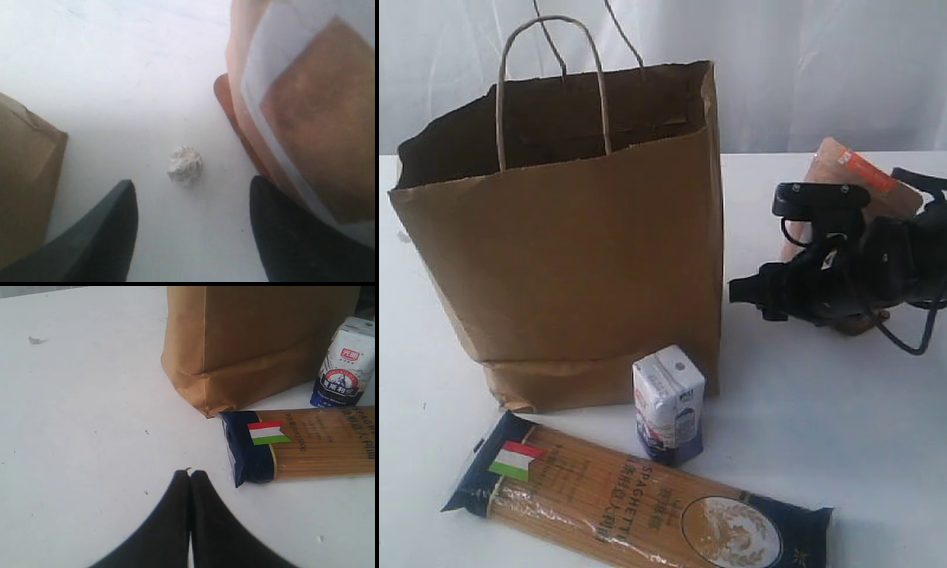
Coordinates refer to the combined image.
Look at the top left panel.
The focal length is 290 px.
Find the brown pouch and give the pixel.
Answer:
(304, 106)

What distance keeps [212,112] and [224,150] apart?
22mm

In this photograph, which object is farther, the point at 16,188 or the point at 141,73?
the point at 141,73

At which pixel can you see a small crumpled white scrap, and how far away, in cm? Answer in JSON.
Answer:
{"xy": [185, 164], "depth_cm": 14.9}

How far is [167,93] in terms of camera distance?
165mm

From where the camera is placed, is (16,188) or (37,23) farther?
(37,23)

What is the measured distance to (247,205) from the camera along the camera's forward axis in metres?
0.107

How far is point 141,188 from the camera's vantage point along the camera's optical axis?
0.148m

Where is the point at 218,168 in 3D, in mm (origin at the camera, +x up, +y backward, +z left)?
(-20, -147, -16)

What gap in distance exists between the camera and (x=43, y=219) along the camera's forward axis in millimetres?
148

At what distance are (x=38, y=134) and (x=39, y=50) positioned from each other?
0.067 meters

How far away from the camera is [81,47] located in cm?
18.4

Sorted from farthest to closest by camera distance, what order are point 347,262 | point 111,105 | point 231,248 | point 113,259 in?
point 111,105 → point 231,248 → point 113,259 → point 347,262

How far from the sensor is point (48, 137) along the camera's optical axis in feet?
0.517

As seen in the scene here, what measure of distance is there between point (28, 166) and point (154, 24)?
0.109 meters

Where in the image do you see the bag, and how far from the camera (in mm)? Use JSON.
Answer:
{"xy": [23, 176], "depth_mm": 141}

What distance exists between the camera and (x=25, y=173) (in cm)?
14.2

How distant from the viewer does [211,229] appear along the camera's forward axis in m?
0.137

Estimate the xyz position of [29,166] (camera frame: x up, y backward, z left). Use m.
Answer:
(-0.019, -0.144, 0.078)

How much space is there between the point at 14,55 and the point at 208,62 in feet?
0.413
